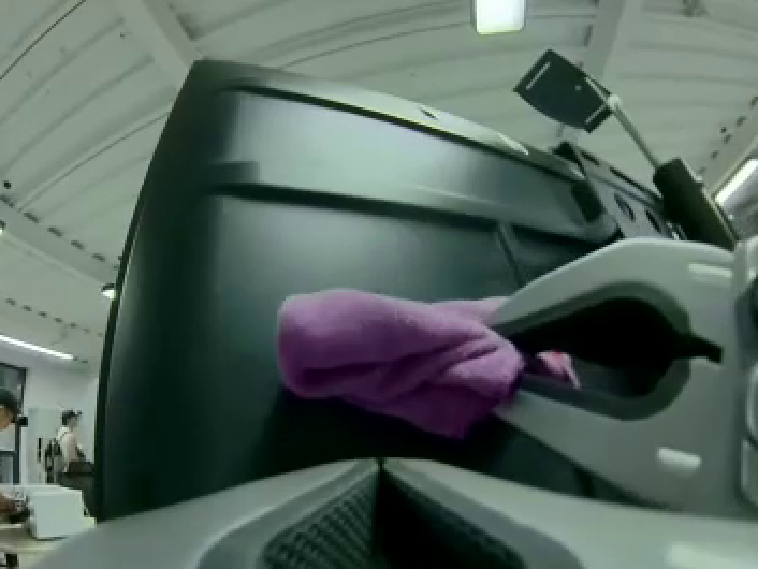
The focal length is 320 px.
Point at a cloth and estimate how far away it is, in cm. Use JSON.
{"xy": [432, 368], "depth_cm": 12.8}
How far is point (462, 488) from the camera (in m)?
0.076
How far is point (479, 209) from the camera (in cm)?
27.7
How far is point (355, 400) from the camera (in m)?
0.149
